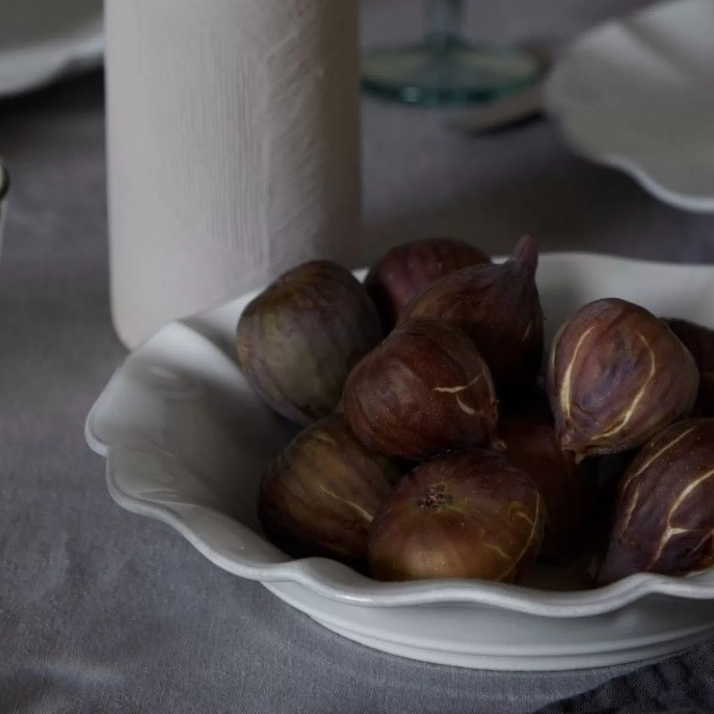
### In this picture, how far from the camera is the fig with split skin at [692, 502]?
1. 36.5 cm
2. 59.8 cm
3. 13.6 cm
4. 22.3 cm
2. 59.8 cm

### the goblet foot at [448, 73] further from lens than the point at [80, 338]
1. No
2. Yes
2. Yes

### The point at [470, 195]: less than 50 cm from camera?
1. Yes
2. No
2. No

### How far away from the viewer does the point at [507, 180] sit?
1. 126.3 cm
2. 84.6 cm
2. 84.6 cm

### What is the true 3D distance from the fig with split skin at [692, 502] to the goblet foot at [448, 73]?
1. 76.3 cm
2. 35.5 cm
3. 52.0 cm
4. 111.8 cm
2. 35.5 cm

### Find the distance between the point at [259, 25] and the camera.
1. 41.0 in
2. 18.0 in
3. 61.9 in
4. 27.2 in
4. 27.2 in

